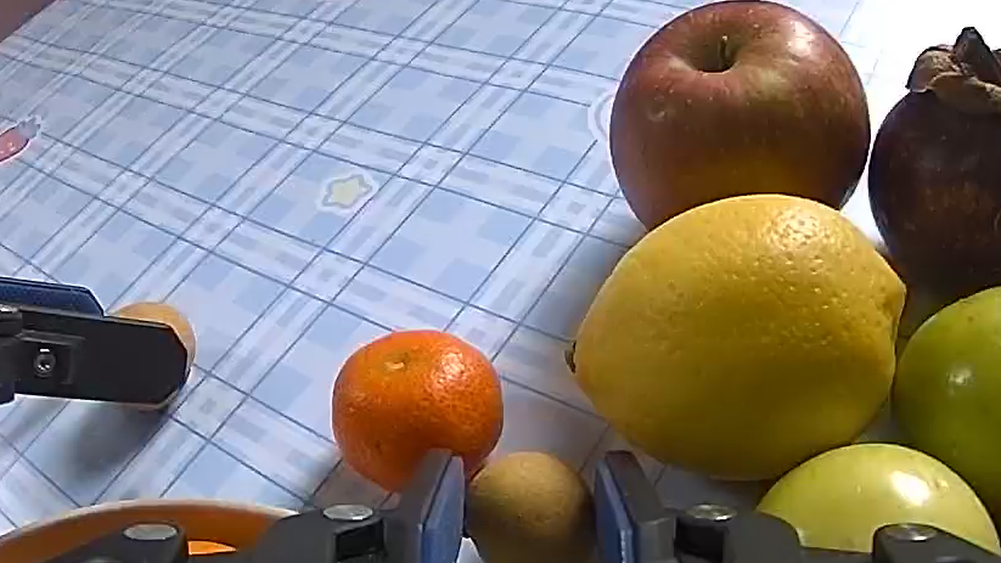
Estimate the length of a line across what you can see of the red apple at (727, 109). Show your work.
Physical span ≈ 6.0 cm
Endpoints: (610, 122), (864, 95)
Apparent span = √((864 − 610)² + (122 − 95)²) = 255 px
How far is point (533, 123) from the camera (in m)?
0.284
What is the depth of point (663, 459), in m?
0.172
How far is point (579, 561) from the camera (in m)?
0.136
